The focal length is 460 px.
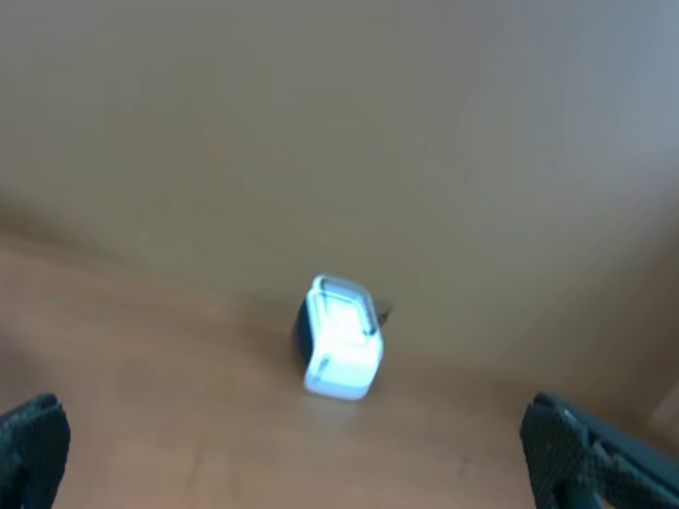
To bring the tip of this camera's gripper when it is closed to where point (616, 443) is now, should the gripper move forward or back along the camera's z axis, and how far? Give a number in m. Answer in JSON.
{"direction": "back", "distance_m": 0.020}

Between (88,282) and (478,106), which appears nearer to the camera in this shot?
(88,282)

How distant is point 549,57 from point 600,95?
0.105m

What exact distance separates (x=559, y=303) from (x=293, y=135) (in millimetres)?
543

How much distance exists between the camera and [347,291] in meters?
0.599

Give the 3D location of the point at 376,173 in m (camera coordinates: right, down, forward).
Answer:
(0.050, -0.112, 0.642)

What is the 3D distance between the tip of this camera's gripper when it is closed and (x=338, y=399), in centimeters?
43.7

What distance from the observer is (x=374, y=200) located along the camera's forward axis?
65.6 centimetres

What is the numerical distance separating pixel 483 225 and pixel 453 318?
0.534 ft

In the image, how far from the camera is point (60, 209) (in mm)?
550

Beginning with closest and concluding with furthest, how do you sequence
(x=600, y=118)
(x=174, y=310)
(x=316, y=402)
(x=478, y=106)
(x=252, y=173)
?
(x=316, y=402) → (x=174, y=310) → (x=252, y=173) → (x=478, y=106) → (x=600, y=118)

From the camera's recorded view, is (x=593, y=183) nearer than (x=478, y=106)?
No

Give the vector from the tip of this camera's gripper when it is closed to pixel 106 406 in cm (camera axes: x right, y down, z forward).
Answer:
(-17.6, 8.8, 25.5)

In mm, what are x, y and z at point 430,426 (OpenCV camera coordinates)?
(105, 201, 547)

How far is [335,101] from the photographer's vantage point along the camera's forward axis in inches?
23.24

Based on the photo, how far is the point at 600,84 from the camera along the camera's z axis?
0.677 metres

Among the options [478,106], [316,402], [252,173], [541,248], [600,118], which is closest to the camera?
[316,402]

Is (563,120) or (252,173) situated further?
(563,120)

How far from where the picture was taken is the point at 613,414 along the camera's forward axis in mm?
873

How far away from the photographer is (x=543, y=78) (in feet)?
2.139

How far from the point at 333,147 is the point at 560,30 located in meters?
0.339

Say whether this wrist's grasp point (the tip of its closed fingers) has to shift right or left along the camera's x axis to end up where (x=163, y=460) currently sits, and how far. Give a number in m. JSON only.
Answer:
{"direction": "left", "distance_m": 0.122}

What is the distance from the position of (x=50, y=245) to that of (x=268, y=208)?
27.7cm

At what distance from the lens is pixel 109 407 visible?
0.350 metres

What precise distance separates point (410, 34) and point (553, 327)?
0.554m

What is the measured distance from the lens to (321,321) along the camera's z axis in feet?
1.761

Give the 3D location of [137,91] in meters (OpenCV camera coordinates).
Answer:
(-0.240, -0.194, 0.524)
